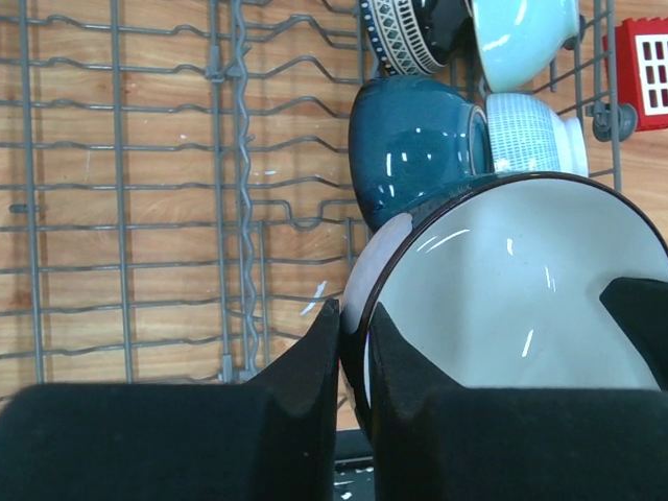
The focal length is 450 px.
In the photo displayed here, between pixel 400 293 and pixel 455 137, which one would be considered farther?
pixel 455 137

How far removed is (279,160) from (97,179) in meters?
0.134

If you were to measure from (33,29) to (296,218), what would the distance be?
0.750 ft

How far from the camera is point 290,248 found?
0.365 m

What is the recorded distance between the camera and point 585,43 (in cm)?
42.1

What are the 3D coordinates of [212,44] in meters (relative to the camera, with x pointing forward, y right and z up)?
(0.347, -0.092, 0.157)

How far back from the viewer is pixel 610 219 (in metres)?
0.141

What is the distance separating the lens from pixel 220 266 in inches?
13.76

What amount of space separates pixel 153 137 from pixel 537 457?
0.362 m

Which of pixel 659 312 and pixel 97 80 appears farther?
pixel 97 80

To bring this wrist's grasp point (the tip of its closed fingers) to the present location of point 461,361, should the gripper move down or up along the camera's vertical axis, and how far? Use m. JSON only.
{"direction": "down", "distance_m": 0.022}

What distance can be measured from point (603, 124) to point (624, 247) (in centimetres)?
23.9

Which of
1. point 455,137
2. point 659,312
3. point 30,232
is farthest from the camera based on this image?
point 30,232

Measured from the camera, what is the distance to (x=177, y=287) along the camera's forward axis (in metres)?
0.348

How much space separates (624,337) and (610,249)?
0.113ft

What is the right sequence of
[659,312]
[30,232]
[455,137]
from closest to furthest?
[659,312] < [455,137] < [30,232]

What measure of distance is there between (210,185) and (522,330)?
0.256m

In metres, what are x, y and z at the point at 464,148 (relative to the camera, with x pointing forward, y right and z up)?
(0.271, 0.080, 0.062)

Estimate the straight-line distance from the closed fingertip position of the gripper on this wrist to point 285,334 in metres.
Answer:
0.222

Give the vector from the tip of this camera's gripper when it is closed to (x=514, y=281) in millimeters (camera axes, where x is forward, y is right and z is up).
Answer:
(15, 60, 9)

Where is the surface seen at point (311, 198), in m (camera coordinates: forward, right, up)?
(0.369, -0.018, 0.042)

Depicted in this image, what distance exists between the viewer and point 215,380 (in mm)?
352

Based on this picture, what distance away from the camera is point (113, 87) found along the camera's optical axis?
33.9 cm

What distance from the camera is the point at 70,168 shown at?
33.4 cm

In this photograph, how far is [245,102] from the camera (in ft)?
1.174

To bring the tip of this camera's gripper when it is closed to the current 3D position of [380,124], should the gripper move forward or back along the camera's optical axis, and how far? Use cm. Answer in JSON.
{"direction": "forward", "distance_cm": 12.3}

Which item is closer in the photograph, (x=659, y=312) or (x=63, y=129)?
(x=659, y=312)
